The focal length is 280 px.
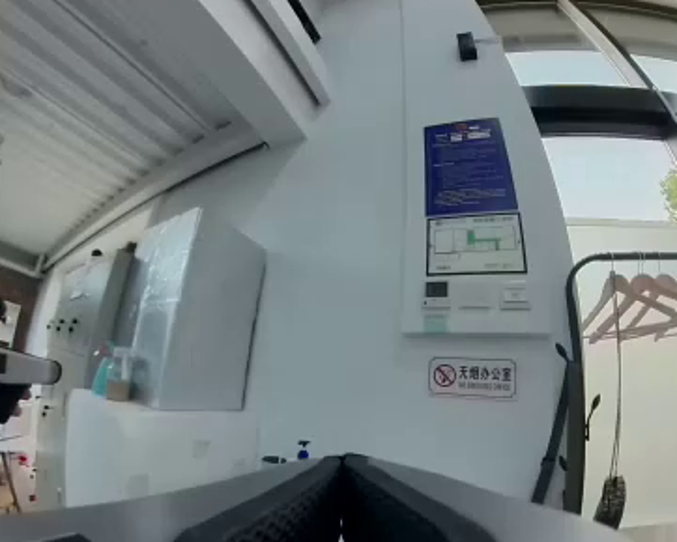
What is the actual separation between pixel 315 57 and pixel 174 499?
184.7 centimetres

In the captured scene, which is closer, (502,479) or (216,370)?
(502,479)

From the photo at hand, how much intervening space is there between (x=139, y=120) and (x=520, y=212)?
2.30 m

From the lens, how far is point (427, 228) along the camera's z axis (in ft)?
3.03

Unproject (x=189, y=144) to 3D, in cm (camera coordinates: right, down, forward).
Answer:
(-109.3, -96.1, 192.2)

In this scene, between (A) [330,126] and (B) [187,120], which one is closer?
(A) [330,126]

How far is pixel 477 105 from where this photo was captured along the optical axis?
1.07 m

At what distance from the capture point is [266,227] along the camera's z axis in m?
1.33

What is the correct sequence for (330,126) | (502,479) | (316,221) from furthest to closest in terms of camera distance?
(330,126) → (316,221) → (502,479)

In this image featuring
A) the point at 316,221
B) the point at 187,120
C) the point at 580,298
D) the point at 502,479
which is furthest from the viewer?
the point at 187,120

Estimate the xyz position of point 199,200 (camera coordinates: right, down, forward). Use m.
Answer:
(-0.918, -0.482, 1.773)

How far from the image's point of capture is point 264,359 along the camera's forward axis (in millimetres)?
1024

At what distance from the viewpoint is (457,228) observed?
34.57 inches

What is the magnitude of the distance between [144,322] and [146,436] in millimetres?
406

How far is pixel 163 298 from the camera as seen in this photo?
0.84 m

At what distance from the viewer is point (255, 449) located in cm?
88.1

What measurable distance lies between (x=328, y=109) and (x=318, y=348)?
4.423ft

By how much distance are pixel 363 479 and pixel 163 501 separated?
65 mm

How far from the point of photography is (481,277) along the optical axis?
777 mm

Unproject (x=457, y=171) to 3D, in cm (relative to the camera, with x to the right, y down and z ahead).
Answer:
(42.7, -37.3, 97.0)

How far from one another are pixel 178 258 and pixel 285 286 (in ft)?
1.37

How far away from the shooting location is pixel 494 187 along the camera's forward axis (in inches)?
34.65
